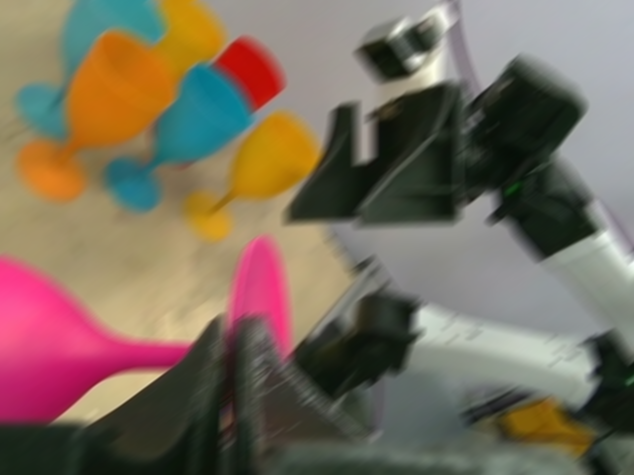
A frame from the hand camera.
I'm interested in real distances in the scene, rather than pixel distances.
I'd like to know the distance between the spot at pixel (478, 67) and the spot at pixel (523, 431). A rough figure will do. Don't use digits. Five hundred ninety-two millimetres
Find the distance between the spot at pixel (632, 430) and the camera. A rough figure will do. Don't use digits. Five hundred ninety-nine millimetres
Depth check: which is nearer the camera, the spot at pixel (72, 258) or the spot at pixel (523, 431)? The spot at pixel (72, 258)
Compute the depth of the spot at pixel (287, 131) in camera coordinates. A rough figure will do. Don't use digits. Six hundred forty-four millimetres
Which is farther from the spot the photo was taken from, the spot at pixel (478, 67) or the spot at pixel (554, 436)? The spot at pixel (554, 436)
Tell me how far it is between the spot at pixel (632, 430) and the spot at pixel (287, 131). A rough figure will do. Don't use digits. Four hundred eighty-six millimetres
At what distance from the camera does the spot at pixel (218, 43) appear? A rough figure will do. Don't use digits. Six hundred twenty-two millimetres
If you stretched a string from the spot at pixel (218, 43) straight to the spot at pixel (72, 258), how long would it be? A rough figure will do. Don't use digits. Two hundred ninety millimetres
